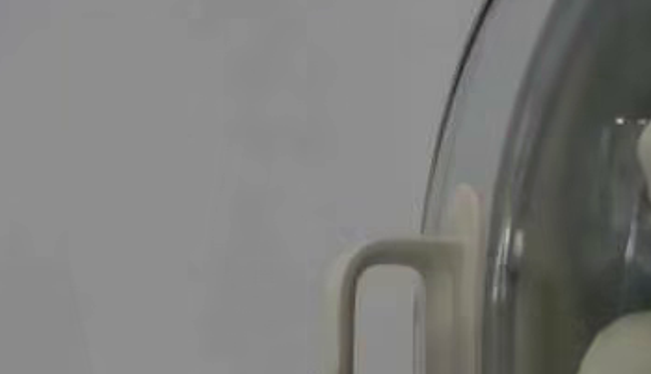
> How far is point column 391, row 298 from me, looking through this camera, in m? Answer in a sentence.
Point column 391, row 298 has a depth from the camera of 0.532 meters.
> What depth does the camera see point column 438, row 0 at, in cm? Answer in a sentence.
Seen from the camera, point column 438, row 0 lies at a depth of 58.8 centimeters.
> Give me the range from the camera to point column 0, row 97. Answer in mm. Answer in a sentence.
From the lens, point column 0, row 97 is about 539 millimeters away.
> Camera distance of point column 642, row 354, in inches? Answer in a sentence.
Point column 642, row 354 appears at a camera distance of 9.7 inches.
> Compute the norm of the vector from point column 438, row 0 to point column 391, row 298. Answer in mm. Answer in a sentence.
The Euclidean distance from point column 438, row 0 to point column 391, row 298 measures 279 millimeters.
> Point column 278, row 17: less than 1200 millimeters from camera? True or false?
True
